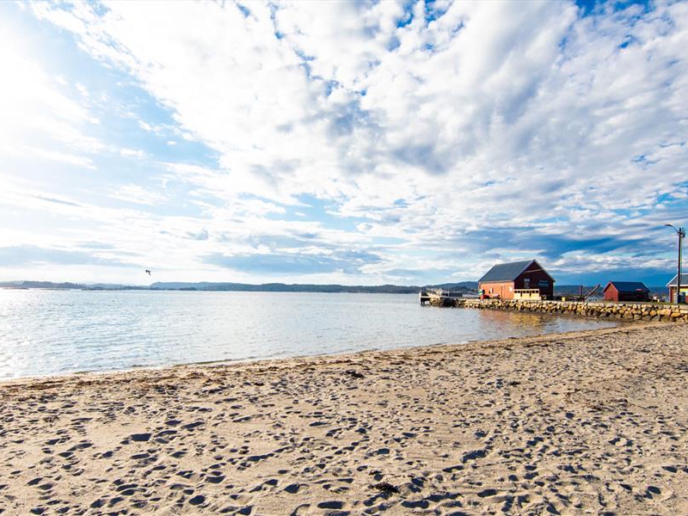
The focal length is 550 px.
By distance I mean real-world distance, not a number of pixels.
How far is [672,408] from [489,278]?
238ft

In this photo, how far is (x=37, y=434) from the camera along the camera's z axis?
7.49 m

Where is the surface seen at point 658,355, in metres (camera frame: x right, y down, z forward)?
(8.82, 2.76, 15.57)

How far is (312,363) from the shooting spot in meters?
16.1

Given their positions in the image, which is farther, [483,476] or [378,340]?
[378,340]

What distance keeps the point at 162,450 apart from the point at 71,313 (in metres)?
52.9

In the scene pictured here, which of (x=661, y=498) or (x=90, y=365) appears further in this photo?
(x=90, y=365)

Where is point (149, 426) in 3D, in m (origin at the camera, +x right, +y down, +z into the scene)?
(-2.82, 2.44, 7.91)

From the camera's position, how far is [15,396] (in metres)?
10.3

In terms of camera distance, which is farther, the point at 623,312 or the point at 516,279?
the point at 516,279

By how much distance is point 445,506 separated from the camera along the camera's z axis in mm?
4843

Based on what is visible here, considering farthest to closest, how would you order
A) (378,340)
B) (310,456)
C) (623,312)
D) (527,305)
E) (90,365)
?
(527,305) → (623,312) → (378,340) → (90,365) → (310,456)

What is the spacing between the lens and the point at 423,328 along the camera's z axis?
38.0 meters

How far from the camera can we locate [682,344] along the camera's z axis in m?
18.8

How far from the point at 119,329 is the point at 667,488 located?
3322cm

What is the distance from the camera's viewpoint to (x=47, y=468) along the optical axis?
6.03m

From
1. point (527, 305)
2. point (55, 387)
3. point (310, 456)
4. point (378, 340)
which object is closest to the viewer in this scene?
point (310, 456)

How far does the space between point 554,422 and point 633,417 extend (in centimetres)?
125

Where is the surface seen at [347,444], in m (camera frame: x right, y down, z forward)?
(0.03, 2.33, 6.87)

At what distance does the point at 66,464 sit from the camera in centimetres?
617

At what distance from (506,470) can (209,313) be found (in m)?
54.6

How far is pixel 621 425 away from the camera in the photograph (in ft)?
24.8

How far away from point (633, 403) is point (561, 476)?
14.0 feet
